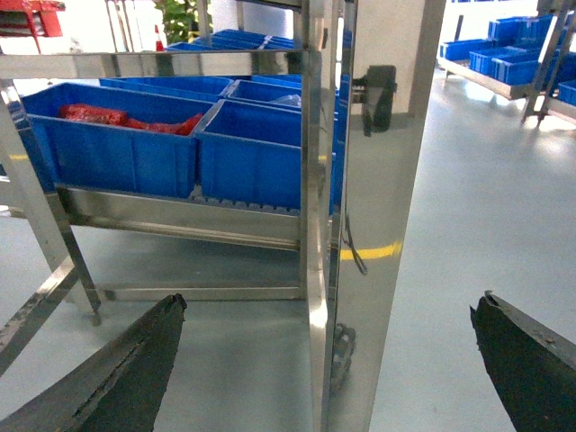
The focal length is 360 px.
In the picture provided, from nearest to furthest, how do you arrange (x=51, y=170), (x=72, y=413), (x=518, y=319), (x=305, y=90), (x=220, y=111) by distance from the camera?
(x=72, y=413), (x=518, y=319), (x=305, y=90), (x=51, y=170), (x=220, y=111)

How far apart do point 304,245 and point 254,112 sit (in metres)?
0.534

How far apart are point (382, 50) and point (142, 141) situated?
0.816 metres

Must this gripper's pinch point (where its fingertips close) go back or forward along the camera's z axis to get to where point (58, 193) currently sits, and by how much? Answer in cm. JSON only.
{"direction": "forward", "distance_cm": 68.8}

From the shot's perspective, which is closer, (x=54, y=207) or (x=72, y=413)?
(x=72, y=413)

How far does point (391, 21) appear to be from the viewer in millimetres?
143

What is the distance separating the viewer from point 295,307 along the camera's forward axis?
39.78 inches

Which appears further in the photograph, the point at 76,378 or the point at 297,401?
the point at 297,401

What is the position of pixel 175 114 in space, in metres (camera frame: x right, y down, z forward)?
(-0.370, -0.342, 1.130)

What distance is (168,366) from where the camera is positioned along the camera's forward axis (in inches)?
3.75

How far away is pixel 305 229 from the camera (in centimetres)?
81.9

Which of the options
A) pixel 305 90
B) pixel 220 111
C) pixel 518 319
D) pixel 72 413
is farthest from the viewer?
pixel 220 111

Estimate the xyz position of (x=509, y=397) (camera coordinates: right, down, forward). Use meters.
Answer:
(0.052, 0.042, 0.086)

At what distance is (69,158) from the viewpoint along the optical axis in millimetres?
884

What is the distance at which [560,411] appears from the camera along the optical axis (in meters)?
0.071

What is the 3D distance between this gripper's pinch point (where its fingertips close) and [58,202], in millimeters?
873

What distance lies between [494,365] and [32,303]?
0.885m

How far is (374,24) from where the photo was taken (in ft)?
0.471

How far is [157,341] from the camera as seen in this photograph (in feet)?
0.285

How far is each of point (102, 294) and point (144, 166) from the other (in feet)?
1.234

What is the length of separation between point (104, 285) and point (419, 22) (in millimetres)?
1043

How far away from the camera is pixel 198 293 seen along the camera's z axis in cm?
97.9

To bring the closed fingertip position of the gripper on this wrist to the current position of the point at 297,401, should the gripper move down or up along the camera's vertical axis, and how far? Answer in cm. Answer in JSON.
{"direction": "down", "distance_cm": 36.1}

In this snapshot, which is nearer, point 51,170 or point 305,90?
point 305,90

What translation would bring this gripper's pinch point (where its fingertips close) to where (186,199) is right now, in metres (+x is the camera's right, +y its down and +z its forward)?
(-0.274, -0.083, 0.792)

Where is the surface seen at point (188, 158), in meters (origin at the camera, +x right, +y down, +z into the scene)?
(-0.257, -0.159, 0.881)

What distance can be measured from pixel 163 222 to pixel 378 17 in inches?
33.80
